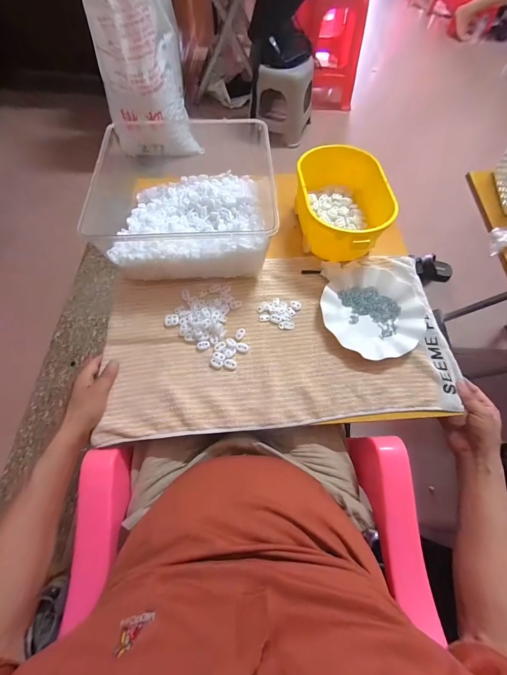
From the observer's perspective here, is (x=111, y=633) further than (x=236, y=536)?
No

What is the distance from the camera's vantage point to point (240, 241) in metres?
0.47

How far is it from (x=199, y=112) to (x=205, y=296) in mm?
1799

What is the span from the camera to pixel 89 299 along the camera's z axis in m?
1.10

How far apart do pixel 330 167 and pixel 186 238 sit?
0.39 metres

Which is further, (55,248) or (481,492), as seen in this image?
(55,248)

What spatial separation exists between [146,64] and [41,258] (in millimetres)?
1112

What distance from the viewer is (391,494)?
1.359 ft

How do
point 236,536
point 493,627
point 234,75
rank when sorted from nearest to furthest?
point 236,536 → point 493,627 → point 234,75

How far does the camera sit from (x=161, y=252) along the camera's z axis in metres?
0.47

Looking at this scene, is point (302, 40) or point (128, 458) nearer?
point (128, 458)

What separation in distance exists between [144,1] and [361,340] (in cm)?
152.7

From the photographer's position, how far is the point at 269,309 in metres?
0.53

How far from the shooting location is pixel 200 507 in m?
0.31

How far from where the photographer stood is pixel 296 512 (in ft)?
1.06

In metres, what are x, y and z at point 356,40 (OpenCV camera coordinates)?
(0.522, -1.513, 1.426)

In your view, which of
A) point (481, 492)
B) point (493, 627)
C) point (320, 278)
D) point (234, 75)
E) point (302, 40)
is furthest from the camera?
point (234, 75)

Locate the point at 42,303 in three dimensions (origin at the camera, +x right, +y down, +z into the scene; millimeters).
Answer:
(-1236, -200, 1645)

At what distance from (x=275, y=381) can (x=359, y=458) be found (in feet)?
0.68

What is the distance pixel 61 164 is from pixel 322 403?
2.11 metres

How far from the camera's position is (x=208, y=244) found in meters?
0.48

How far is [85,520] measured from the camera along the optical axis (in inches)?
15.44

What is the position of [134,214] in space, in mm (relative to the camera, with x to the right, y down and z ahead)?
(-237, -246, 560)
